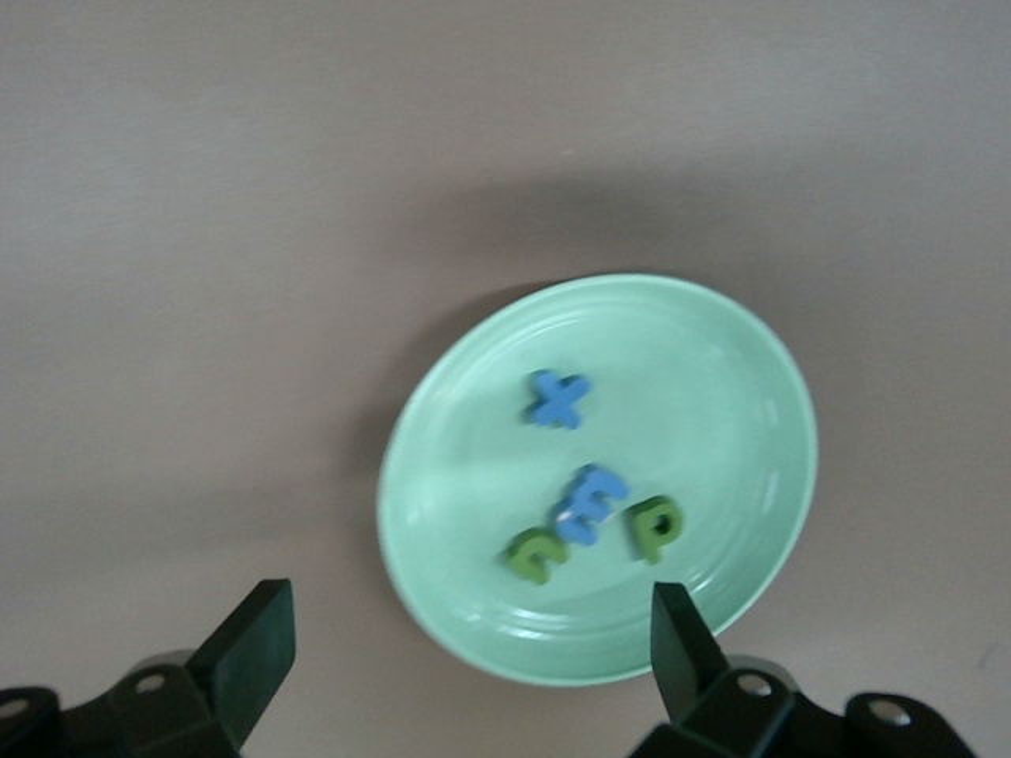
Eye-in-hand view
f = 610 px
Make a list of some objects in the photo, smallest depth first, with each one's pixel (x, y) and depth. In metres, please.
1. blue letter: [558, 397], 0.271 m
2. blue letter: [574, 517], 0.288 m
3. mint green plate: [695, 400], 0.290 m
4. green letter: [528, 553], 0.290 m
5. green letter: [656, 521], 0.306 m

